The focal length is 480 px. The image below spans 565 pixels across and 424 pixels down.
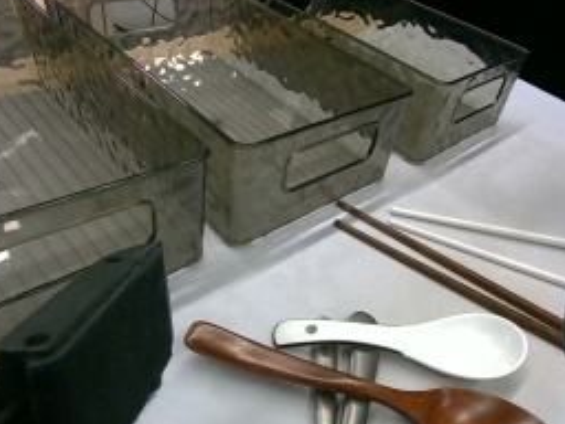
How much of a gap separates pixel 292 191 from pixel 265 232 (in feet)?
0.11

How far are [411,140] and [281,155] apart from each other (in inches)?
6.47

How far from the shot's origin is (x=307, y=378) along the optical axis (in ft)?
0.74

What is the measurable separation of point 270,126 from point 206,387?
24.3 centimetres

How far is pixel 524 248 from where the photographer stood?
338 millimetres

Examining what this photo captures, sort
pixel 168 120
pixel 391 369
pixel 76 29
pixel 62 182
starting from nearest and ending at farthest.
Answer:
pixel 391 369 < pixel 168 120 < pixel 62 182 < pixel 76 29

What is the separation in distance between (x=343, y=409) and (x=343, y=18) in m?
0.49

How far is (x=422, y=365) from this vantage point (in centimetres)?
25.2

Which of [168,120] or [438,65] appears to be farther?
[438,65]

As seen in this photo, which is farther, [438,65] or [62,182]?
[438,65]

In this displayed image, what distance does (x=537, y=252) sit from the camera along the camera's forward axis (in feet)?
1.10

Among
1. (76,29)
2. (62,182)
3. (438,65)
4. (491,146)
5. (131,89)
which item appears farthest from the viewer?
(438,65)

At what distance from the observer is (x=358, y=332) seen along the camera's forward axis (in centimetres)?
25.0

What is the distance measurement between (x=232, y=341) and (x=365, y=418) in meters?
0.07

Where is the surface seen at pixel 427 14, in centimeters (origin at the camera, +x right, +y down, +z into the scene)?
(15.5, -21.0, 50.3)

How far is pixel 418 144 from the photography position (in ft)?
1.29

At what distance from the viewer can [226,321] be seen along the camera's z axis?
26.3 cm

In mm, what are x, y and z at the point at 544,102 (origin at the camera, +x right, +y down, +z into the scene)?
(308, -129, 539)

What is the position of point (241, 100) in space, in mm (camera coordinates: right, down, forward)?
(-35, -101, 446)

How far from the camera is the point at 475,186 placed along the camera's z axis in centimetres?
39.1

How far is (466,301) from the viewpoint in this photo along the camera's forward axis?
0.29 metres

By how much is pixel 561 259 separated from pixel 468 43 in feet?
0.84

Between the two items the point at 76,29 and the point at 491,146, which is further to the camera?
the point at 491,146
